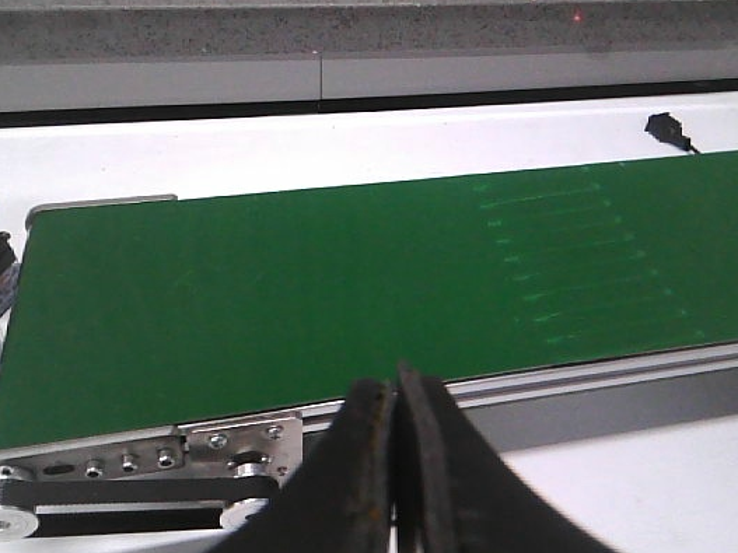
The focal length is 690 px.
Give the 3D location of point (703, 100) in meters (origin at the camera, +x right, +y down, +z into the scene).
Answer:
(0.313, -0.165, 0.638)

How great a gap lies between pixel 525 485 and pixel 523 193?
14.09 inches

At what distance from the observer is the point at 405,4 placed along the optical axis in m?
0.537

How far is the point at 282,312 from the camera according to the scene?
0.345 meters

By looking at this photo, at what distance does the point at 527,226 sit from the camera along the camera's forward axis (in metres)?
0.399

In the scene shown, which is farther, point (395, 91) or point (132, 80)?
point (395, 91)

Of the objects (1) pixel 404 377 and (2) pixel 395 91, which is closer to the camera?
(1) pixel 404 377

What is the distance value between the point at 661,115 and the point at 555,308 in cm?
33.6

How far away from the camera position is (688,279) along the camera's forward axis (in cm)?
37.3

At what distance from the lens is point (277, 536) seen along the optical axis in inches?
2.66

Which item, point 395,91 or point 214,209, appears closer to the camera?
point 214,209

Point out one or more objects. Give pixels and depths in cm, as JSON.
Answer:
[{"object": "small black sensor", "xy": [670, 128], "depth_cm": 59.1}]

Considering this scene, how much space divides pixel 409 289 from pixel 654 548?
0.578ft

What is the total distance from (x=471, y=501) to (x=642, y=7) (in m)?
0.599

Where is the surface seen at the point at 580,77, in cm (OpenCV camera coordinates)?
(19.3, -18.1, 62.3)

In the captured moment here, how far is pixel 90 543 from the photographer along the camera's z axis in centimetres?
33.3

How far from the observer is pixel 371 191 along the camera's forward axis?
0.415m

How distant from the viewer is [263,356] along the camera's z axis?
32.6 cm
